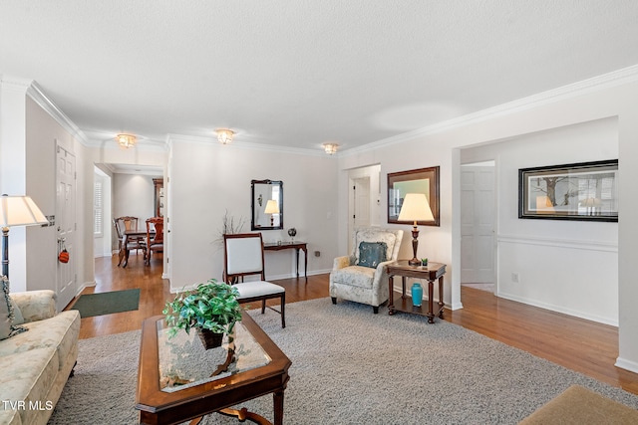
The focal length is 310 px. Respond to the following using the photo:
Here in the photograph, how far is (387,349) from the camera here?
109 inches

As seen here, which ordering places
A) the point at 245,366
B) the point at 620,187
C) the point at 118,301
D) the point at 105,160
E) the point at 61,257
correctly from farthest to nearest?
the point at 105,160 → the point at 118,301 → the point at 61,257 → the point at 620,187 → the point at 245,366

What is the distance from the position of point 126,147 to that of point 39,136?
5.50 ft

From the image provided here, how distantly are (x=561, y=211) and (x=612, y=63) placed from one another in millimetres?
1990

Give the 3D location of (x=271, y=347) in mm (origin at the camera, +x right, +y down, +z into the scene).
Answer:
(-278, 795, 1836)

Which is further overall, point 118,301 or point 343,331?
point 118,301

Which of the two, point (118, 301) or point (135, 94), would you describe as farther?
point (118, 301)

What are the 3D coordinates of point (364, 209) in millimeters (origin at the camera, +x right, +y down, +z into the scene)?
(991, -65, 6836)

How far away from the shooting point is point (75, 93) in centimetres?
299

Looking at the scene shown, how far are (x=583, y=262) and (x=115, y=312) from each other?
5.58 meters

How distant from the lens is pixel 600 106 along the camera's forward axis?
2.60 m

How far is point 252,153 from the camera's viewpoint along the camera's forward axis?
5273mm

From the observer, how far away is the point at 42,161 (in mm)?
3195

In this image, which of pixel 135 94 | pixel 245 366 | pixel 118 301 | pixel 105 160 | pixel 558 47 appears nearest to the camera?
pixel 245 366

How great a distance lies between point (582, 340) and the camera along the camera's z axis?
296 cm

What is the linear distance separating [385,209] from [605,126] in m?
2.72

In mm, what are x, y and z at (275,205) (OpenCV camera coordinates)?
(-728, -117, 5258)

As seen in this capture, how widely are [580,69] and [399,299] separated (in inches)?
114

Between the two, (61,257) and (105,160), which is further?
(105,160)

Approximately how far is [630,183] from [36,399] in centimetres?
402

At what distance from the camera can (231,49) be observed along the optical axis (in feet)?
7.06

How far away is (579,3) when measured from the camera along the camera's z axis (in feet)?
5.48

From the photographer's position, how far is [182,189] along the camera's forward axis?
186 inches
